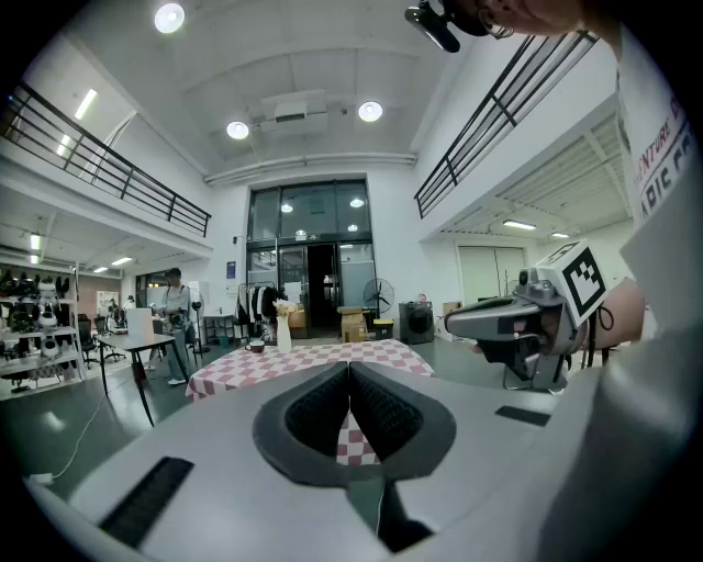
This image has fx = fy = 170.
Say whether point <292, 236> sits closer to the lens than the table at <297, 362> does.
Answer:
No
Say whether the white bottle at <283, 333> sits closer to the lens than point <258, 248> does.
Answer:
Yes
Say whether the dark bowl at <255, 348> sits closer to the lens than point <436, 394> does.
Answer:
No
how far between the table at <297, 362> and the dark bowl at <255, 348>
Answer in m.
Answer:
About 0.362 m
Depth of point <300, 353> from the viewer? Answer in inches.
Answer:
About 39.0 in
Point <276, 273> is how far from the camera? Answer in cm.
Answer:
About 416.3 cm
